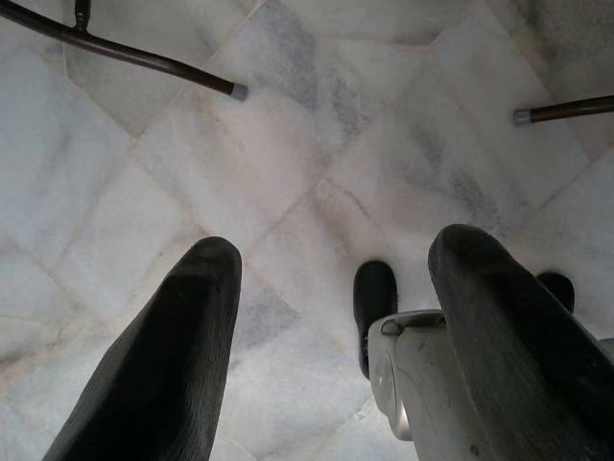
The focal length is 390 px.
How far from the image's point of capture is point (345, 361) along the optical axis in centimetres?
64.8

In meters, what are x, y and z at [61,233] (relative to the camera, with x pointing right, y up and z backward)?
(-0.438, -0.007, -0.685)

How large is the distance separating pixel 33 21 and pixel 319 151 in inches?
16.31

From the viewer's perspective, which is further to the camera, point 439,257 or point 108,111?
point 108,111

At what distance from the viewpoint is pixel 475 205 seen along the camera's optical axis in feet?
2.066

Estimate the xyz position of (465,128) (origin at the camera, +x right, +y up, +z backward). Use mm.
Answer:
(249, 163, -626)

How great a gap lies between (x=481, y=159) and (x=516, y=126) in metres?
0.076

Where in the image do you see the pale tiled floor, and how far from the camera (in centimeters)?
(289, 144), 64.7 centimeters

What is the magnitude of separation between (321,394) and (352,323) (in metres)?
0.131

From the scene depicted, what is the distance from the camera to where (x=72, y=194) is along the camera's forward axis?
68.0 cm

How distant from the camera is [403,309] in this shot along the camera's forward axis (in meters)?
0.641

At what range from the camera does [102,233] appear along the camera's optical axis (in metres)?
0.679

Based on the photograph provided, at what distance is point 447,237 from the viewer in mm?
97

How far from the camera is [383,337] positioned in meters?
0.334

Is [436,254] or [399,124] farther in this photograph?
[399,124]

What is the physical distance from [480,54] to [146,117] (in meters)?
0.560

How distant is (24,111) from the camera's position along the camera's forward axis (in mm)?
681

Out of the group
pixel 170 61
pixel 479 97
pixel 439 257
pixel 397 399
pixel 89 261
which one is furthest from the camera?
pixel 89 261
